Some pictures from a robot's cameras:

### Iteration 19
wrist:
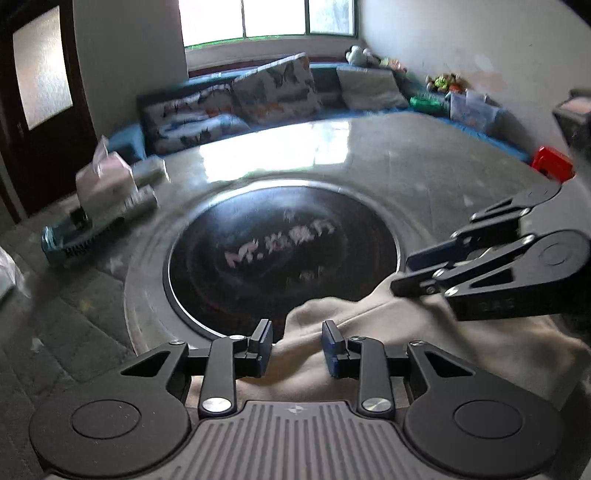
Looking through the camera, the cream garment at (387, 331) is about 16 cm away.

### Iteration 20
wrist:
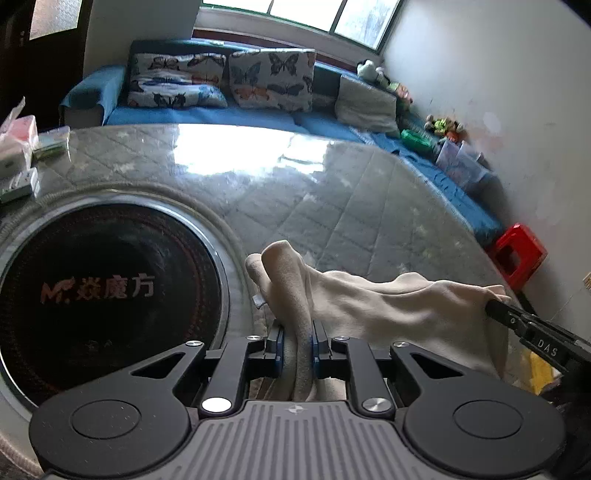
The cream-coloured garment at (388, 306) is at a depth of 21 cm.
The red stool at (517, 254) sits 139 cm from the camera.
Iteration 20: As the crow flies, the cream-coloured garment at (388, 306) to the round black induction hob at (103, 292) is 24 cm.
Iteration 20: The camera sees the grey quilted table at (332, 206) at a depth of 37 cm.
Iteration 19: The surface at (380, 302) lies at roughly 19 cm from the camera.
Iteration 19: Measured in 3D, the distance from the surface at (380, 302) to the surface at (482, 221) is 11 cm.
